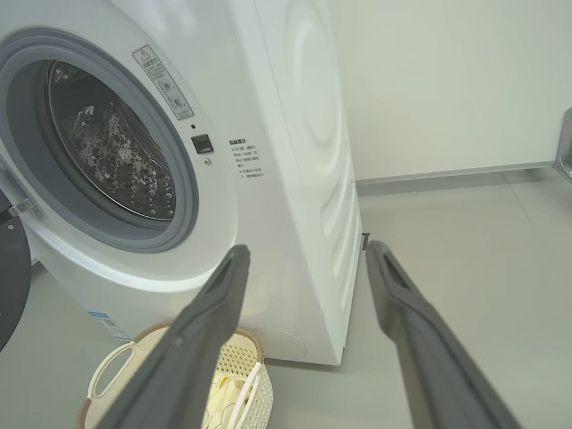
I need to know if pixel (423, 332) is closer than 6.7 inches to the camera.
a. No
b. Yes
b. Yes
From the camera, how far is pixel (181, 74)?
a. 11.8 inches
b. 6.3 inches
a. 11.8 inches
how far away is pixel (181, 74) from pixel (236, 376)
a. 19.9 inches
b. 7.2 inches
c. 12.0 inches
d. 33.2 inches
a. 19.9 inches
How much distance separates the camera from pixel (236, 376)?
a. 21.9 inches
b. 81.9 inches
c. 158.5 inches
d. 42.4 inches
a. 21.9 inches
